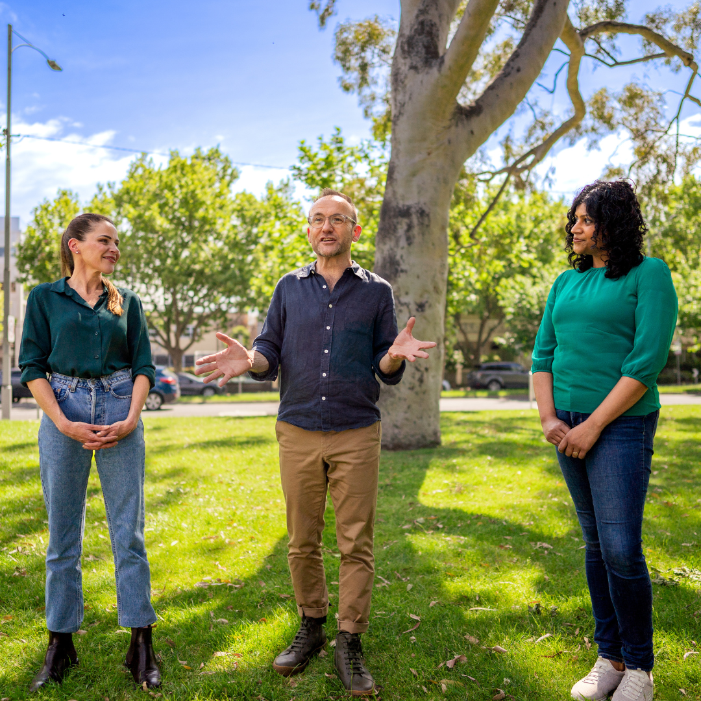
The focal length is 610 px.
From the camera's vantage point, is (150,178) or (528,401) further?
(150,178)

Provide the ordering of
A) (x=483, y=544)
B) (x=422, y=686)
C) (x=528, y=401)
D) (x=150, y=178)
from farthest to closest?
1. (x=150, y=178)
2. (x=528, y=401)
3. (x=483, y=544)
4. (x=422, y=686)

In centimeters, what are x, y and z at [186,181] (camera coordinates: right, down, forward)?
(-829, -855, 3080)

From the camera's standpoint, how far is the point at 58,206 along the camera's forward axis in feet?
97.9

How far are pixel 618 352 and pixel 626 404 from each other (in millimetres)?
233

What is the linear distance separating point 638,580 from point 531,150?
10.8 metres

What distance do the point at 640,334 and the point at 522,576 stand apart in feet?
7.63

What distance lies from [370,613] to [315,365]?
162 cm

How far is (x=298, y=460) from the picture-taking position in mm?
3076

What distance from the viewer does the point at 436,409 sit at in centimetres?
884

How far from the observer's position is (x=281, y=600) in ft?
12.8

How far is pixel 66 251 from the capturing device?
3162 millimetres

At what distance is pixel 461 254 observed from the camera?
15.7 meters

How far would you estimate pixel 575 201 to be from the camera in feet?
9.39

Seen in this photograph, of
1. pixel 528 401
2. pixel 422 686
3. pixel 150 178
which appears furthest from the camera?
pixel 150 178

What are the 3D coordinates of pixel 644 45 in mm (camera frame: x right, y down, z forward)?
(6080, -6308, 12578)

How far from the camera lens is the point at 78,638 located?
3410mm

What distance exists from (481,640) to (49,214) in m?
31.9

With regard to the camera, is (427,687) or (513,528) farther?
(513,528)

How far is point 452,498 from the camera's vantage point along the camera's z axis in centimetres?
627

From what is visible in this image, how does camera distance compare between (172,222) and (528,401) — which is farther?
(172,222)

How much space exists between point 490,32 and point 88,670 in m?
13.1

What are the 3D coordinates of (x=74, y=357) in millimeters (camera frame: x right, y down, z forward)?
(-1342, 36, 2967)
